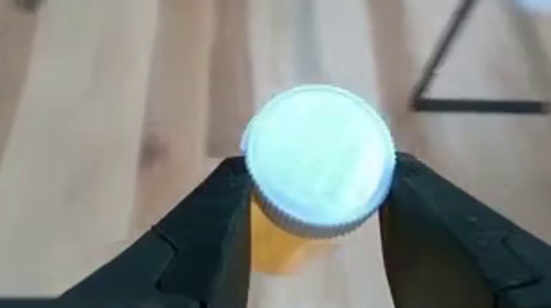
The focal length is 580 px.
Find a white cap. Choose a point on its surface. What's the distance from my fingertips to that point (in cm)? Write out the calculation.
Where the fingertips would meet: pixel (312, 181), depth ≈ 10.9 cm
White cap: pixel (321, 161), depth ≈ 9.9 cm
Ahead = object depth − fingertip depth = 9.9 − 10.9 = -1.0 cm
Right of the fingertips ≈ 0.1 cm
Down from the fingertips ≈ -0.5 cm
Distance = √(ahead² + right² + down²) = √((-1.0)² + 0.1² + (-0.5)²) = 1.1 cm
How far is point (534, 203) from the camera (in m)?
0.393
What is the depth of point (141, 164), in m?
0.381
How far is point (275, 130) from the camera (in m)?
0.101
